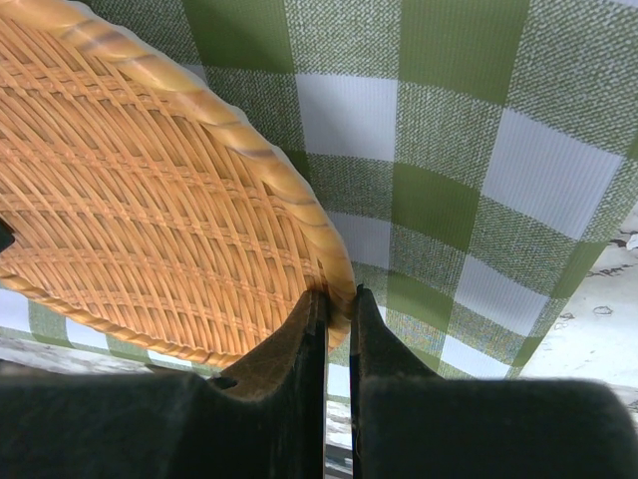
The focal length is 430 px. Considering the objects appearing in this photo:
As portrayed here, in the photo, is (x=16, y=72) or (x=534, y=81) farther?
(x=16, y=72)

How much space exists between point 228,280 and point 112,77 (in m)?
0.078

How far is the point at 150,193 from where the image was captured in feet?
0.493

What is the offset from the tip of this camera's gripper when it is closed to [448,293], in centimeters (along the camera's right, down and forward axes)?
(3.7, -0.1, -0.5)

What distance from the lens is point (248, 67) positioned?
0.108m

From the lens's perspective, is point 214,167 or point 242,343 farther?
point 242,343

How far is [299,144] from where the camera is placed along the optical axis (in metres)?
0.122

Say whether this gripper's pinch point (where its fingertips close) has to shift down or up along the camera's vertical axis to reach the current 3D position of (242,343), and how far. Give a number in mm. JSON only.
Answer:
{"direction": "down", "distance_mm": 25}

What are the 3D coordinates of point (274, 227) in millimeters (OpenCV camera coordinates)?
(-14, -4, 140)

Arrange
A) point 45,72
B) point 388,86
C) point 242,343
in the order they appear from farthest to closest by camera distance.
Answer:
point 242,343, point 45,72, point 388,86

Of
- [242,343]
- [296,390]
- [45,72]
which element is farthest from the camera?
[242,343]

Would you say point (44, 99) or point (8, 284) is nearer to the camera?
point (44, 99)

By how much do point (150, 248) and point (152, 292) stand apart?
0.026 m

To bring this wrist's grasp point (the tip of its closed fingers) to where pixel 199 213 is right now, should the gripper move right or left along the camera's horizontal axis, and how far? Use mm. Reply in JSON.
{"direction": "left", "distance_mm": 47}

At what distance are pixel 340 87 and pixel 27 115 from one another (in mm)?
101

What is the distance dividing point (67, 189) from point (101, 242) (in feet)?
0.084

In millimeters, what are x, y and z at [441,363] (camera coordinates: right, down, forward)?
(53, 53, 182)

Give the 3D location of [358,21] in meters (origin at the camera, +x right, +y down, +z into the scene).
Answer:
(0.008, -0.046, 0.091)

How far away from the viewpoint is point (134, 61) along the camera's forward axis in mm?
93

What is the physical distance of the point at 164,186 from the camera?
0.146 meters

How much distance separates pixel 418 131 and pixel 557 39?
3.8cm

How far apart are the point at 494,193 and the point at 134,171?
0.367 feet

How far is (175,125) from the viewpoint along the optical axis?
0.424 feet

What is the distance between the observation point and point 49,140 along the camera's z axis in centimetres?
14.5

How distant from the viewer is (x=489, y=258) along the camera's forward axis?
0.389 ft

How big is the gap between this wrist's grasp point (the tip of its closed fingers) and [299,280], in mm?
15

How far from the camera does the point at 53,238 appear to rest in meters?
0.182
